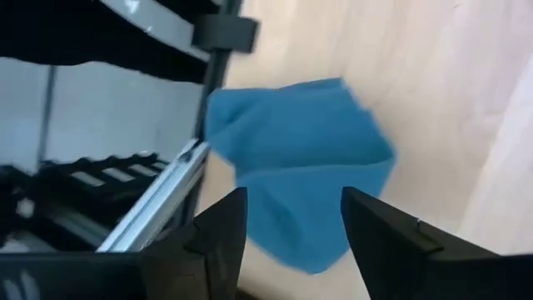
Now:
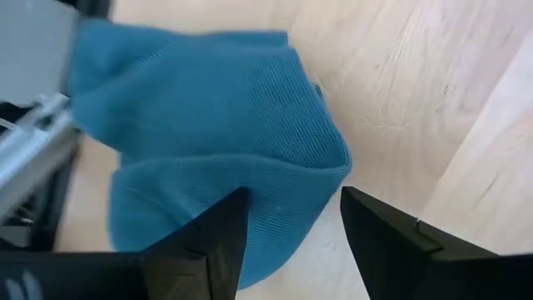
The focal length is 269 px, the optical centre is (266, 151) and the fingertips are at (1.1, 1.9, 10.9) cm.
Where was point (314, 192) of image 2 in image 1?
[372, 180]
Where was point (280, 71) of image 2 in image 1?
[340, 104]
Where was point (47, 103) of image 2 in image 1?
[184, 146]
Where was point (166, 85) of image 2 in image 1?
[266, 122]
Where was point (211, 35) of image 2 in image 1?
[291, 87]
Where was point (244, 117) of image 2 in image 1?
[319, 136]
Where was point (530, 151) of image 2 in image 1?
out of view
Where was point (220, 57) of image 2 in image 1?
[299, 100]
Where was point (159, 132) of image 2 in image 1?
[264, 152]
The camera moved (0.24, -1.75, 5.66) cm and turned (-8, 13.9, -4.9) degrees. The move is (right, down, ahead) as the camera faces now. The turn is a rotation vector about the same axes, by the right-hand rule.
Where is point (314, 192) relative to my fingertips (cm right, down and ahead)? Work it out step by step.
In image 1: (372, 180)
Lens distortion: small
Corrected for the turn = (372, 180) rotated by (8, -13.9, 4.9) degrees = (300, 147)
Disparity in y = 147 - 192 = -45 px
Pixels from centre = 147 - 151 = -4 px
Depth = (focal length × move down - pixels from centre × move ahead) / disparity = (269 × (-1.75) - (-4) × 5.66) / (-45) = (-470.75 - (-22.64)) / (-45) = -448.11 / (-45) = 10.0 cm
Right of the camera = (x - centre x) × depth / focal length = (314 - 266) × 10.0 / 269 = 1.8 cm
Down from the camera = (y - centre y) × depth / focal length = (192 - 151) × 10.0 / 269 = 1.5 cm
Offset = (right, down, depth) - fingertips = (1.8, 1.5, 10.0) - (1.1, 1.9, 10.9) = (0.7, -0.4, -0.9) cm
Between the fingers? yes
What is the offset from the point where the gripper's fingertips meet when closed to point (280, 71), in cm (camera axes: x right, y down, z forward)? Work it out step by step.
In image 1: (340, 104)
Lens distortion: small
Corrected for the turn = (340, 104) rotated by (8, -13.9, 4.9) degrees = (279, 70)
Disparity in x = 279 - 280 = -1 px, too small to triangulate
Estimated depth ≈ 10.4 cm
Right of the camera = (x - centre x) × depth / focal length = (280 - 266) × 10.4 / 269 = 0.5 cm
Down from the camera = (y - centre y) × depth / focal length = (71 - 151) × 10.4 / 269 = -3.1 cm
Offset = (right, down, depth) - fingertips = (0.5, -3.1, 10.4) - (1.1, 1.9, 10.9) = (-0.6, -5.0, -0.5) cm
Between the fingers? no
